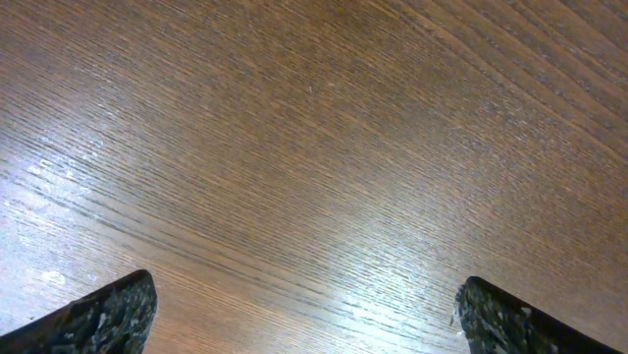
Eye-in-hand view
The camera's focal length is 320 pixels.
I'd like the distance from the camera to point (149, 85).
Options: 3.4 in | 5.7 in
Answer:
5.7 in
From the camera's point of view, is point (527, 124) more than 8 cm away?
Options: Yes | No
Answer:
Yes
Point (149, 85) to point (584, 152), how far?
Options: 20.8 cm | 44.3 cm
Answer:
20.8 cm
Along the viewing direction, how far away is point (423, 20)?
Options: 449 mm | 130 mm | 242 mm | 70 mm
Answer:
130 mm
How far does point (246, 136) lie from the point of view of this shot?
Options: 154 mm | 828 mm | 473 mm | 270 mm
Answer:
154 mm
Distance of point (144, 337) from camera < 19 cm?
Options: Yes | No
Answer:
Yes
